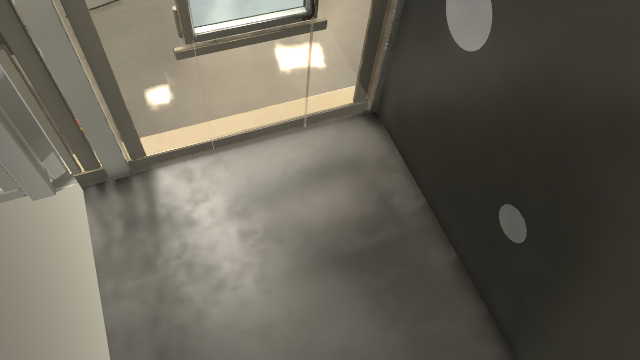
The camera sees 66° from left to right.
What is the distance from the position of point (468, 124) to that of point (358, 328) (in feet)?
0.95

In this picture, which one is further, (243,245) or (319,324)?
(243,245)

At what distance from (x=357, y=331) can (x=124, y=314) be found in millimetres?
295

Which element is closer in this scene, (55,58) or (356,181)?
(55,58)

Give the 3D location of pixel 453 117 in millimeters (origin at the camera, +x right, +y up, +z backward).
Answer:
(164, 77, -604)

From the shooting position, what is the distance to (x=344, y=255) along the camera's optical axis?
68.2 cm

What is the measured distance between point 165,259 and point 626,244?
53.0 cm

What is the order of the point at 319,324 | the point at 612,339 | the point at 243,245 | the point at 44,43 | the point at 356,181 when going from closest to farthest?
the point at 612,339 → the point at 44,43 → the point at 319,324 → the point at 243,245 → the point at 356,181

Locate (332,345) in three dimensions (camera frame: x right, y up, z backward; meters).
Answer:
(0.016, -0.208, -0.616)

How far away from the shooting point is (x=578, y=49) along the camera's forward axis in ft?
1.31

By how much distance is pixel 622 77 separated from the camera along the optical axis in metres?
0.37

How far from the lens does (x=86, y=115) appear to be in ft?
1.97

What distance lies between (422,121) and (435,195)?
10.9 centimetres

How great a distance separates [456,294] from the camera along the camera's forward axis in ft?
2.18

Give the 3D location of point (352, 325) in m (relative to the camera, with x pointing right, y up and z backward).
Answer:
(0.042, -0.187, -0.631)

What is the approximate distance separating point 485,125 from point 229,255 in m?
0.37

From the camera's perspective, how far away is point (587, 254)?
45.3 centimetres

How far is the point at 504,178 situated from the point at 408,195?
8.47 inches

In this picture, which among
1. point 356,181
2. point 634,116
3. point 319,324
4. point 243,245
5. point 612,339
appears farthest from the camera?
point 356,181

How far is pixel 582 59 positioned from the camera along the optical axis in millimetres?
398

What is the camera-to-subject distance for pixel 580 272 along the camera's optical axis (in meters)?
0.47

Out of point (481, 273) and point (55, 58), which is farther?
point (481, 273)

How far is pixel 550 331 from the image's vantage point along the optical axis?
537 millimetres
